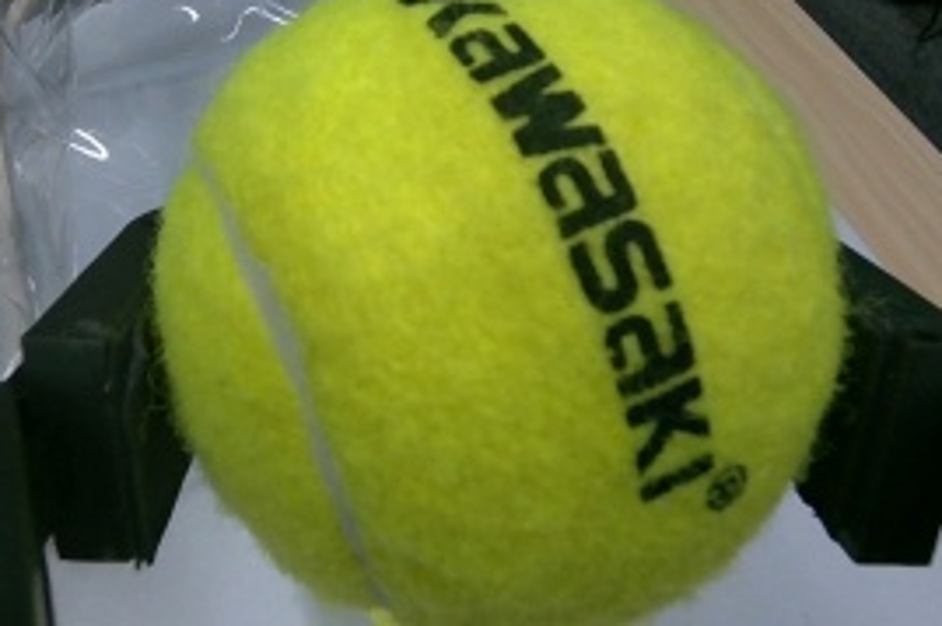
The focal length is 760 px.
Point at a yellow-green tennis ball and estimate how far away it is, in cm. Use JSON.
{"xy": [499, 285], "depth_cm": 5.4}
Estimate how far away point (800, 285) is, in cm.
6.0
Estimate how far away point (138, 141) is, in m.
0.35
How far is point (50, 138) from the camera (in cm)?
35.1
